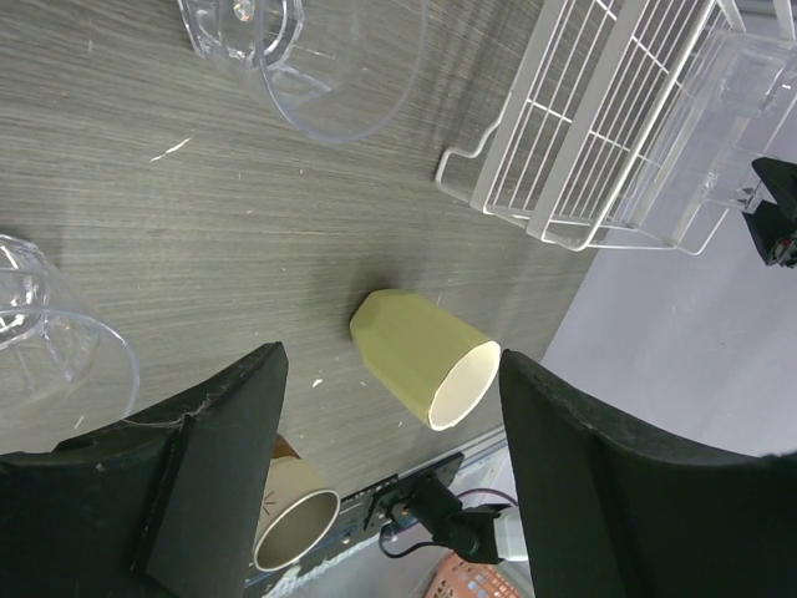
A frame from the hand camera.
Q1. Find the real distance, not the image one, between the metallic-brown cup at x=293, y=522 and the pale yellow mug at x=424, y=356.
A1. 18.3 cm

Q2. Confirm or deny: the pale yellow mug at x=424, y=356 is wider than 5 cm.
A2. yes

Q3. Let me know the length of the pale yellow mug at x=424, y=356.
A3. 12.9 cm

